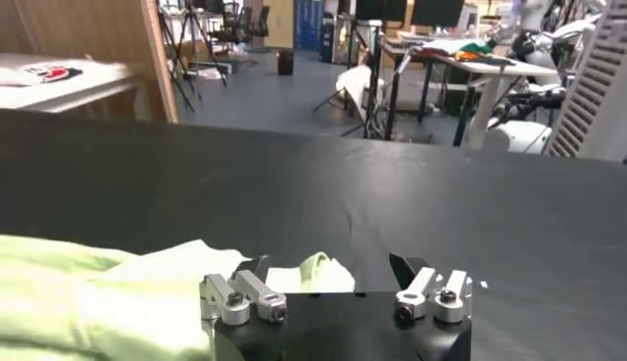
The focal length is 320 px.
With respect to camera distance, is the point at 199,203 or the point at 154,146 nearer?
the point at 199,203

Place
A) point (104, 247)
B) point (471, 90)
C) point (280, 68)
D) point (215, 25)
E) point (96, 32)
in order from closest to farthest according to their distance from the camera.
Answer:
point (104, 247), point (96, 32), point (471, 90), point (280, 68), point (215, 25)

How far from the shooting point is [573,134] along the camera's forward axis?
1.02 meters

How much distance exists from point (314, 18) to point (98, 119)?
284.38 inches

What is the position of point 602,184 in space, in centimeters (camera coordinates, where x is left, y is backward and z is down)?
(-38.8, -43.1, -0.1)

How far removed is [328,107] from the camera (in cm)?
354.0

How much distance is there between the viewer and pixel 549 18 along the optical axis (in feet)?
7.04

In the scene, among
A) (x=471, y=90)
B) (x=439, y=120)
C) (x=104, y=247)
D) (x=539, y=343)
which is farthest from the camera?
(x=439, y=120)

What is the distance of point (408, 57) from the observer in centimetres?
188.0

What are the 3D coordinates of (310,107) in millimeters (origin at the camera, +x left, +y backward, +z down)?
(56, -3515, -848)

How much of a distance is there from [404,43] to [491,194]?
2.15m

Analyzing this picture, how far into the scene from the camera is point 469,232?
1.098 feet

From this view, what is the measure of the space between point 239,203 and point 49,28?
1440 millimetres

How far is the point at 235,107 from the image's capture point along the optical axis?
3416 mm

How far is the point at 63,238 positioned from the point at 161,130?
0.937ft

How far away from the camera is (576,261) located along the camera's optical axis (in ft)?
0.98

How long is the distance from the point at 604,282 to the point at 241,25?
6.88 meters

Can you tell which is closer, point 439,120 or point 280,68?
point 439,120

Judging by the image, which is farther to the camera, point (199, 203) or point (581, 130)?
point (581, 130)

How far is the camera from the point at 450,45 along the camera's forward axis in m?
1.61

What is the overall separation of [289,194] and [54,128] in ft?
1.50

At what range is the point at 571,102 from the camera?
1.08 metres

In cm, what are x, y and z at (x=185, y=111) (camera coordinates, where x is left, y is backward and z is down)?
(130.2, -322.8, -74.3)
